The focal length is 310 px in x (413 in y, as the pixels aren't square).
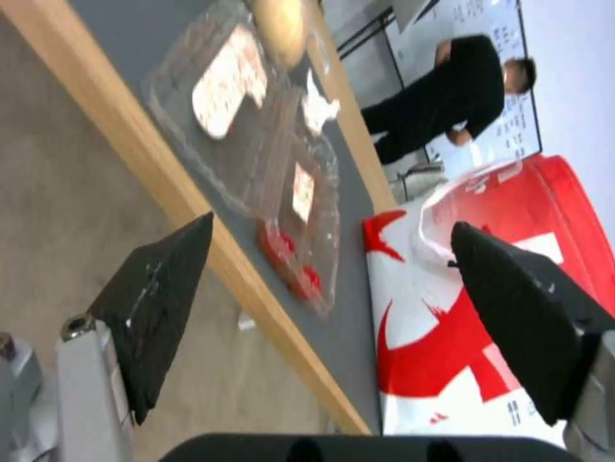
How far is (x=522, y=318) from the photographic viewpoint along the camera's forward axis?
8.5 centimetres

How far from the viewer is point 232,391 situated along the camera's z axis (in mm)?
1253

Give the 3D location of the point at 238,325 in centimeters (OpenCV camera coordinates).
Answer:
(-30.0, 30.9, 138.0)

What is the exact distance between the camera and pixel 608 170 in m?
2.74

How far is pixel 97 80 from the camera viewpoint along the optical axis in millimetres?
155

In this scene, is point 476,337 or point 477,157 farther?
point 477,157

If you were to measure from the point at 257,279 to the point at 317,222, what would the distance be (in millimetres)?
105

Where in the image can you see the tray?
(257, 147)

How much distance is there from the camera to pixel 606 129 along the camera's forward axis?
8.537ft

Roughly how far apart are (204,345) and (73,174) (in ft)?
2.02

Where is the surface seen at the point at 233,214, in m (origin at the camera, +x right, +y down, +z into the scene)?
(-0.058, -0.010, 0.249)

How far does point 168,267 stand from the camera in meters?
0.09

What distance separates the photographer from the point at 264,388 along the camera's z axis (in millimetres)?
1427

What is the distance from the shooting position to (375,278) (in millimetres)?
500

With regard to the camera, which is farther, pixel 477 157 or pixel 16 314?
pixel 477 157

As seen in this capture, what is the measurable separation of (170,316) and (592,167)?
3759 mm

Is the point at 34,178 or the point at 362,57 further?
the point at 362,57

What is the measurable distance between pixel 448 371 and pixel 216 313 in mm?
1081
